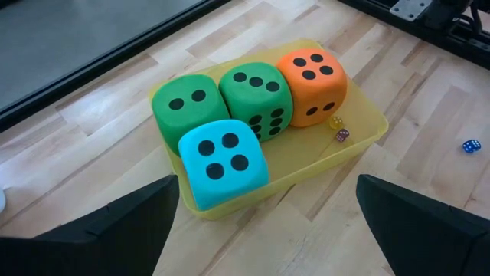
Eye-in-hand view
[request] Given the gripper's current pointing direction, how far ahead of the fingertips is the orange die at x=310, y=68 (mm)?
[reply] 232 millimetres
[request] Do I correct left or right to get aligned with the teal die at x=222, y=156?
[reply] left
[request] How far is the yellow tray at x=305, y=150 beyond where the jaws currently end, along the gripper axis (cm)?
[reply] 22.5 centimetres
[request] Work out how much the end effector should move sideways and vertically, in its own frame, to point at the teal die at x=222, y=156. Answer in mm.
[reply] left by 35 millimetres, then down by 42 millimetres
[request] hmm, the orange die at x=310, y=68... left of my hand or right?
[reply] right
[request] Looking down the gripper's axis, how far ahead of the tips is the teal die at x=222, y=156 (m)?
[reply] 0.127 metres
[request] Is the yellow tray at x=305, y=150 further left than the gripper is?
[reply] no
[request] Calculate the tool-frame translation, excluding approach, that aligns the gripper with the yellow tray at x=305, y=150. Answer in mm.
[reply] right by 70 millimetres, then down by 77 millimetres
